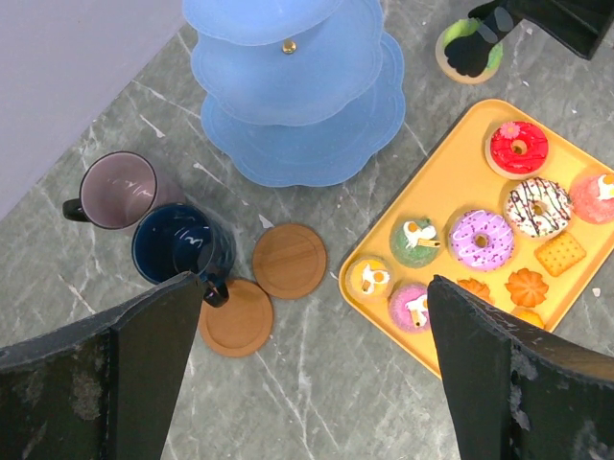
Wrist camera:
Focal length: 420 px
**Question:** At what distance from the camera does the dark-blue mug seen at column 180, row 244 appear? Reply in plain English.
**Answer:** The camera is separated from the dark-blue mug seen at column 180, row 244 by 514 mm.

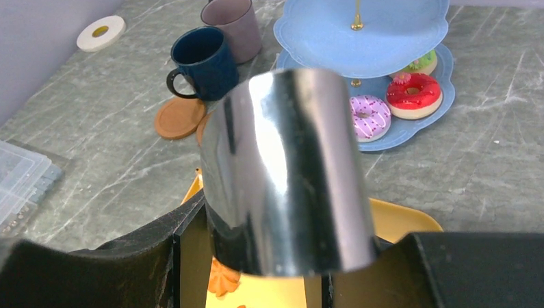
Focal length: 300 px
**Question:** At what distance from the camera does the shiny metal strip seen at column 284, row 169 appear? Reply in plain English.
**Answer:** The camera is separated from the shiny metal strip seen at column 284, row 169 by 75 mm.

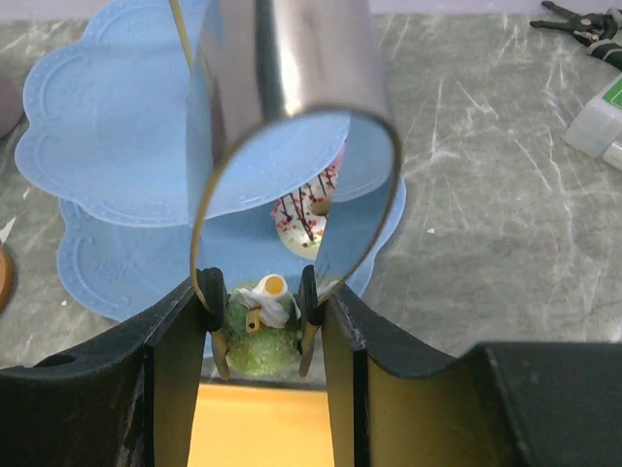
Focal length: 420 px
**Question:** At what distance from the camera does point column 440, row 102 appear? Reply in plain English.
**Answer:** The camera is separated from point column 440, row 102 by 388 mm.

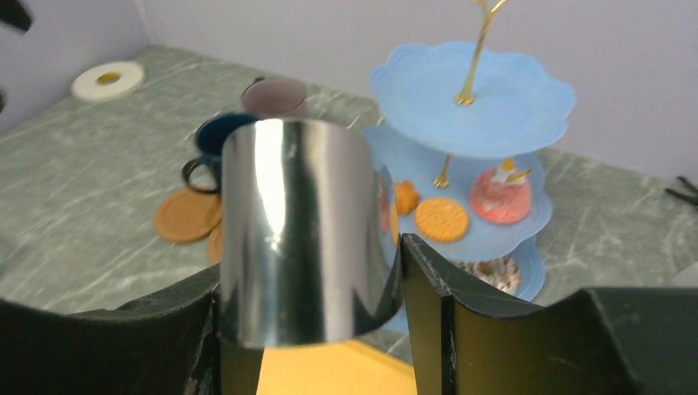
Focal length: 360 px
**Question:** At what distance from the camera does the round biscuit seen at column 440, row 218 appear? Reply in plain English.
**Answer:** The camera is separated from the round biscuit seen at column 440, row 218 by 322 mm.

